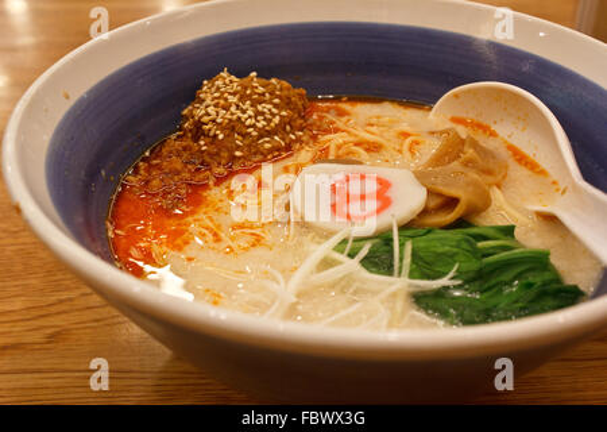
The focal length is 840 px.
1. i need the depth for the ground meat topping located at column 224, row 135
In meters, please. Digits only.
0.287
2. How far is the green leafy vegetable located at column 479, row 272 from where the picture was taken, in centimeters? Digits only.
23.1
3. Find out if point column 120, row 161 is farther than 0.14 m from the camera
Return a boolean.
true
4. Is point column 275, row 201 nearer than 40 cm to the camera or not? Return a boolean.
true
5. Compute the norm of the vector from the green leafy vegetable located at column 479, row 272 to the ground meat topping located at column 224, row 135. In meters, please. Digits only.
0.103
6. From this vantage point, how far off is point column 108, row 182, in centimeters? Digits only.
26.6
